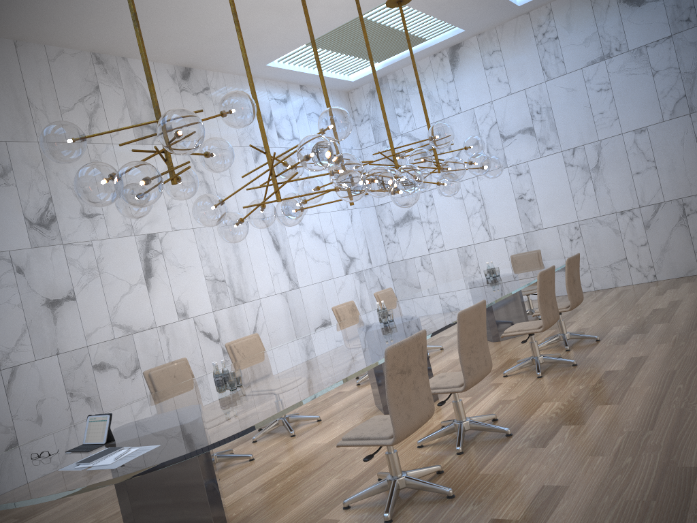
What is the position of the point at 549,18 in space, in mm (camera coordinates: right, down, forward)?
(3450, -4162, 10354)

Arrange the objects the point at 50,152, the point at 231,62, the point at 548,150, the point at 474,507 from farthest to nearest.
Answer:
the point at 548,150 → the point at 231,62 → the point at 50,152 → the point at 474,507

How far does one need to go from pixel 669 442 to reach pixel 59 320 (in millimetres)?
6261

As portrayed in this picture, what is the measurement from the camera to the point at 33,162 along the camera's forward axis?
7.08 meters

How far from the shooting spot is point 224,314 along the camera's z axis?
8981mm

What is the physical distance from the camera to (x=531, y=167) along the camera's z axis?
10.9m

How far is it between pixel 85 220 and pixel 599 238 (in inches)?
320

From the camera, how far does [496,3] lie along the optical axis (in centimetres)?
976

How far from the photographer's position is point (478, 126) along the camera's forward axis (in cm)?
1133

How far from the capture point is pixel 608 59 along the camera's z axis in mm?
9916

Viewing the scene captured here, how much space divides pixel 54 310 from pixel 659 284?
28.7ft

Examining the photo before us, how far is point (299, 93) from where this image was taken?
11.5m

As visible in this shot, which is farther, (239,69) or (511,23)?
(511,23)

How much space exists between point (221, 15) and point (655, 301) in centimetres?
696

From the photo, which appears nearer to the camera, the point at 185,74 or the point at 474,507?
the point at 474,507

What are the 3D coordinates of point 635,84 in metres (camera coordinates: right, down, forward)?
(4.63, -2.86, 9.75)

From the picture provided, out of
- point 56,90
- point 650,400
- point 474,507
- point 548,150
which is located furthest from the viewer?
point 548,150

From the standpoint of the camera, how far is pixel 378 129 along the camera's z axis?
12.6 metres

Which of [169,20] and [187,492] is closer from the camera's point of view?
[187,492]

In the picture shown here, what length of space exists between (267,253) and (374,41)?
4131 millimetres

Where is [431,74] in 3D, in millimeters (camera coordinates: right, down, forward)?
(1607, -3631, 11729)

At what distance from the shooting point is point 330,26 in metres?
9.08

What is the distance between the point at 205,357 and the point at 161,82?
13.3ft
